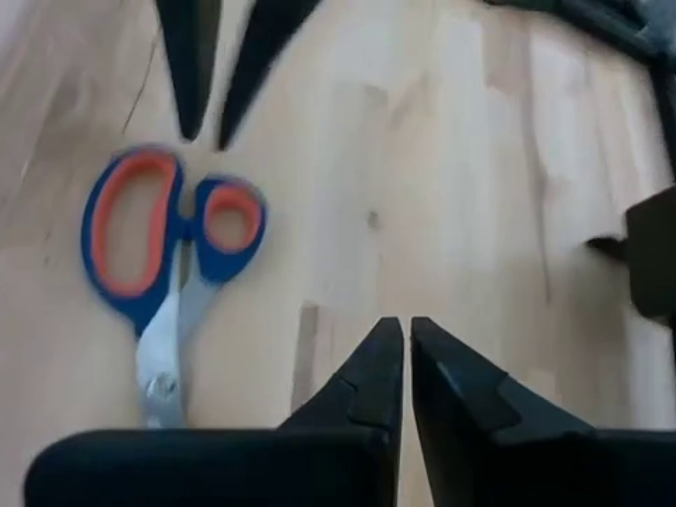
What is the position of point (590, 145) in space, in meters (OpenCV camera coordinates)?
(0.223, -0.095, 0.389)

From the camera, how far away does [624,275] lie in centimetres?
35.0

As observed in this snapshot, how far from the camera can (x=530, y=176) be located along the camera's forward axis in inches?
13.48

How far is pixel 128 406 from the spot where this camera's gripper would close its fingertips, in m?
0.141

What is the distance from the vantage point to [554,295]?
31.2cm

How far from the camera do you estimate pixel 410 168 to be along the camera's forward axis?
0.974 feet

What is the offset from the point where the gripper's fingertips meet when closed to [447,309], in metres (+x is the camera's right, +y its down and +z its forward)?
(0.050, 0.015, 0.164)

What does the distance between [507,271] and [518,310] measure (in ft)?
0.090

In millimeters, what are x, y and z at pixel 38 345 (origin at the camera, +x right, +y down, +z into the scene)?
(-120, 37, 188)

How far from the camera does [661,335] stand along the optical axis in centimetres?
34.5

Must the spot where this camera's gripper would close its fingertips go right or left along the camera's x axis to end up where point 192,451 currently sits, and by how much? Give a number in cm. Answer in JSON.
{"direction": "left", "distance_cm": 2.7}

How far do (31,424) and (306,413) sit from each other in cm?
16.9

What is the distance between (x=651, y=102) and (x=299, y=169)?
41.8 centimetres

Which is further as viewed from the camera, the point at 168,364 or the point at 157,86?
the point at 157,86

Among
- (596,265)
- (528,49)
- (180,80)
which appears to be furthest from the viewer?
(528,49)

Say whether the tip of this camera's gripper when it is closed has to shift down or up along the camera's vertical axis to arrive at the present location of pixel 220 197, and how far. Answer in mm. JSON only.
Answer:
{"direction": "up", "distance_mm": 47}

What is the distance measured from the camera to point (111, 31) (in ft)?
0.804

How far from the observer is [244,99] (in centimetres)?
15.5

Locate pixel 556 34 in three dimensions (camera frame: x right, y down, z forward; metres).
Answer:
(0.211, -0.211, 0.426)

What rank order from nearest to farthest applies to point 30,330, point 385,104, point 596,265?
point 30,330 → point 385,104 → point 596,265

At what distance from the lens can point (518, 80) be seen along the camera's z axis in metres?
0.377

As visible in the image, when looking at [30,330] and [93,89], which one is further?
[93,89]

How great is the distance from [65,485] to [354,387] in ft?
0.133

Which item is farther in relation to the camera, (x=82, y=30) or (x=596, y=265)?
(x=596, y=265)

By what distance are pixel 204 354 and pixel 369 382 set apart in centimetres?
15.8

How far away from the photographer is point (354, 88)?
0.983 ft

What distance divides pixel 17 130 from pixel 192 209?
3.22 inches
